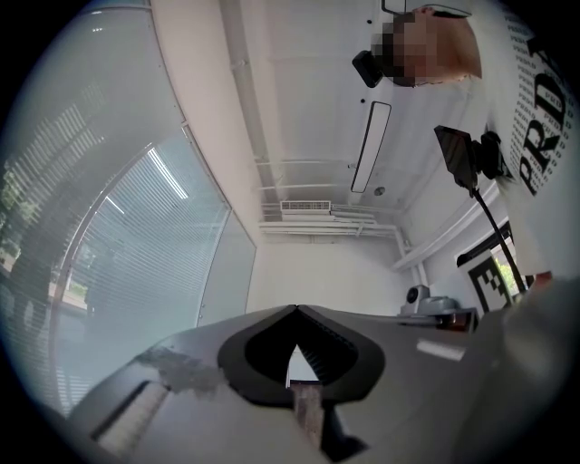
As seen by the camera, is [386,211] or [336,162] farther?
[386,211]

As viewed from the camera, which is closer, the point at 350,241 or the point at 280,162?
the point at 280,162

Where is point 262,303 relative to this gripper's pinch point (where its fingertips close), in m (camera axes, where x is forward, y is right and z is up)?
(2.250, -0.569, -1.246)

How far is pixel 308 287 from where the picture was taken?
8.234 ft

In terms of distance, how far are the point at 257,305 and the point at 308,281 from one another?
107.2cm

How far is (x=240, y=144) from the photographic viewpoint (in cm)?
178.7

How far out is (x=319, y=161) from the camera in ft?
7.354

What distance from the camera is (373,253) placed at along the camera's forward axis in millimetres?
2824

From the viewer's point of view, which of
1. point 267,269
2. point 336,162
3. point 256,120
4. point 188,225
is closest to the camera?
point 188,225

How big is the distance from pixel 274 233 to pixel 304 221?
816 millimetres

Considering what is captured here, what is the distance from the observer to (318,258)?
2818 mm

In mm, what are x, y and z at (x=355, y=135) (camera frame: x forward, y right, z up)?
(1808, 1020, 1589)

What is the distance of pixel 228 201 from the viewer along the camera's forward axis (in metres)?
1.678

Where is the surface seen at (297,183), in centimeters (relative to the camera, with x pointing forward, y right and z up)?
(270.6, 10.9, 103.5)

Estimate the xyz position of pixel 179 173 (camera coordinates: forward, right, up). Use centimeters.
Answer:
(85.5, -89.7, 48.1)

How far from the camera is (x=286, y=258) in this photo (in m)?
2.840

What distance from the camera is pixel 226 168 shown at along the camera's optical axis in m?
1.521

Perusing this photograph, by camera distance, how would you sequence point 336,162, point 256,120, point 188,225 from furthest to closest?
point 336,162, point 256,120, point 188,225

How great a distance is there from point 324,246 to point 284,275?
1.088 meters

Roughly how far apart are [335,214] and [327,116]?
1.763 metres

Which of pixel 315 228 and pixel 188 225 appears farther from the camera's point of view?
pixel 315 228

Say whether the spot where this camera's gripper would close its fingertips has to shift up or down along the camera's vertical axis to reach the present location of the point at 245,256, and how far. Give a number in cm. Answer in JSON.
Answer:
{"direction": "down", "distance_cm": 33.7}

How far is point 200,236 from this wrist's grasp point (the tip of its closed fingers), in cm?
141.7

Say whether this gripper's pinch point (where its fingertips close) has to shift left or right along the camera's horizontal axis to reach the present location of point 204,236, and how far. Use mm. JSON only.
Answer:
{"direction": "left", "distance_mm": 903}

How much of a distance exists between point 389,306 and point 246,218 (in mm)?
3224

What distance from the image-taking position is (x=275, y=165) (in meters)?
2.330

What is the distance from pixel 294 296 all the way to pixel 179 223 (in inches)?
86.26
